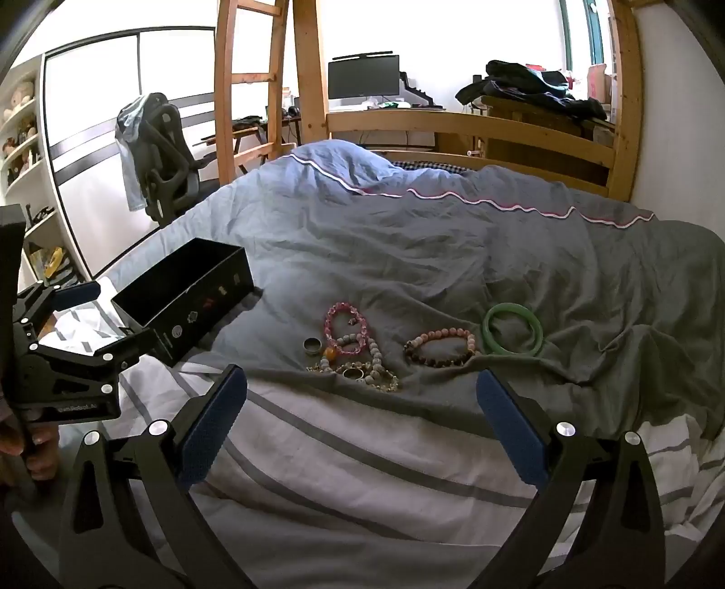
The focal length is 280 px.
1. From where this photo was taken, how far away is the surface at (457, 504)?
A: 224 mm
B: 93 mm
C: 144 mm
C
2. Need to know how much deeper the surface at (241, 98) is than the surface at (445, 260).
A: 1585 mm
B: 3477 mm
C: 2348 mm
A
3. Let me check the distance from the surface at (155, 366) to the surface at (226, 472).
A: 131 mm
B: 65 mm
A
4. Let me know whether the surface at (155, 366) is farther from the camera than 400 mm.
A: No
B: Yes
A
